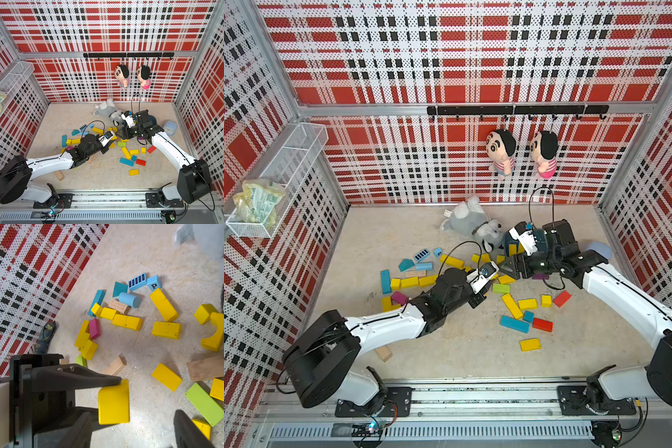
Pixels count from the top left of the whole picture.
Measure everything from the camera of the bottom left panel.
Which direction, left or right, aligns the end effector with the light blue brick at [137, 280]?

right

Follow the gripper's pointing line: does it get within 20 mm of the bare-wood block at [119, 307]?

No

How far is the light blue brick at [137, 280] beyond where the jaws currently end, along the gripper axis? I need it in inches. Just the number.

14.6

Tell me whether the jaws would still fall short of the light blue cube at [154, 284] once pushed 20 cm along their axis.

Yes

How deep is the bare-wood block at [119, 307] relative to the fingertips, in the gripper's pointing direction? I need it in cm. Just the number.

34.6

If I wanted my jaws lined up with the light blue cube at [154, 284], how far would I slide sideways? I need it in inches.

right 2.2

